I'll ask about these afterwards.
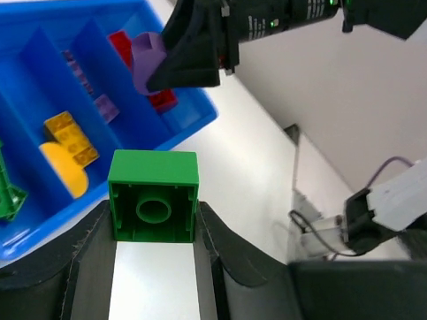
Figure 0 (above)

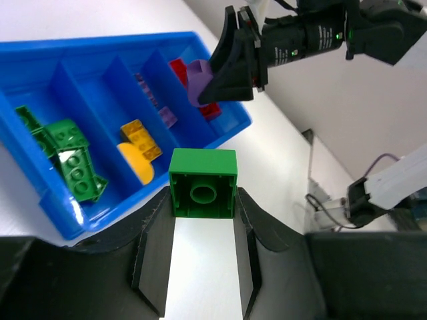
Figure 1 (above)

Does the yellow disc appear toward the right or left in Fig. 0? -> Left.
